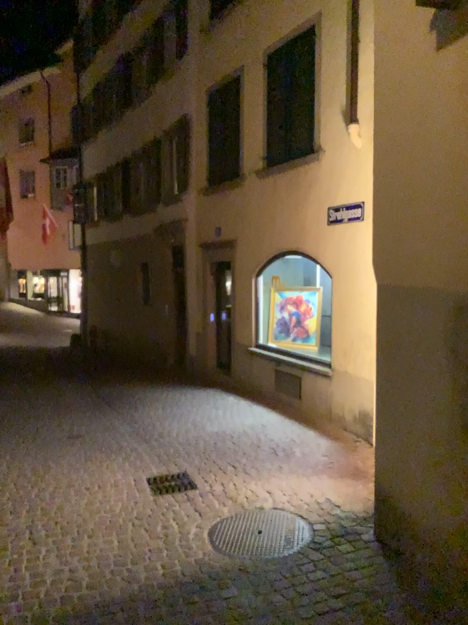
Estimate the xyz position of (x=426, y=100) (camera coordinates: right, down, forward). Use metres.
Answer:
(1.06, -1.12, 2.84)

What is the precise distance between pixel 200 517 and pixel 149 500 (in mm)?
549

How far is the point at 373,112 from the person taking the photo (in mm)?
3316

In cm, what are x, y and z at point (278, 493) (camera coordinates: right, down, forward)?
(37, 155, 431)

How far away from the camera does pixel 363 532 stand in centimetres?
352

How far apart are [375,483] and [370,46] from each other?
2.86 metres

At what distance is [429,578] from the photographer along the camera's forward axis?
288 cm

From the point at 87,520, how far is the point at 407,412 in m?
2.43

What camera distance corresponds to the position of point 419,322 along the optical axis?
3.01 meters

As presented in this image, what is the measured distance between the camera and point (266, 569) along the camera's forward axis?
10.3 ft

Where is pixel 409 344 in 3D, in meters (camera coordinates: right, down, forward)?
(1.05, 0.23, 3.11)

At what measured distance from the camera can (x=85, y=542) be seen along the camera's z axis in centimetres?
351

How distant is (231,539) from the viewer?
11.6 feet

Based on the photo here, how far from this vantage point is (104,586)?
299 cm

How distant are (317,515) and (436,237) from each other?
2.23 meters

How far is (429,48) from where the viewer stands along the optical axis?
111 inches
